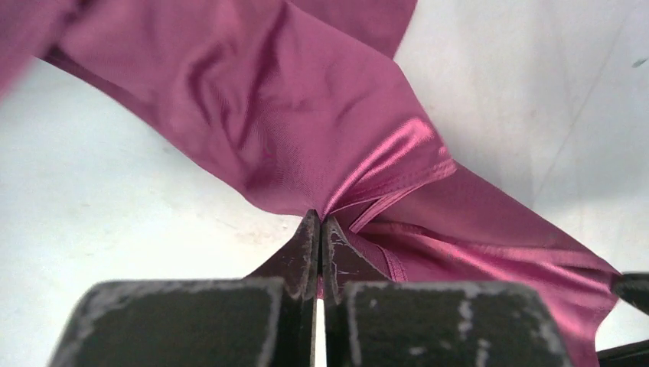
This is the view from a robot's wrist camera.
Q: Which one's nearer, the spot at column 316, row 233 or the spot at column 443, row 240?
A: the spot at column 316, row 233
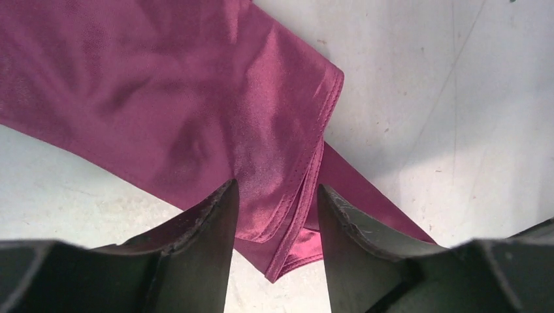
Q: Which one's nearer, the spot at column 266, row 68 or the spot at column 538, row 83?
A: the spot at column 266, row 68
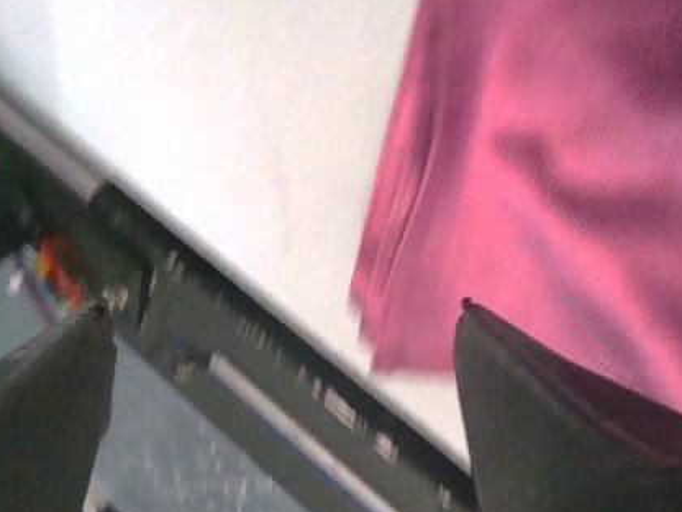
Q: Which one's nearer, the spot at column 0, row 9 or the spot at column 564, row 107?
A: the spot at column 564, row 107
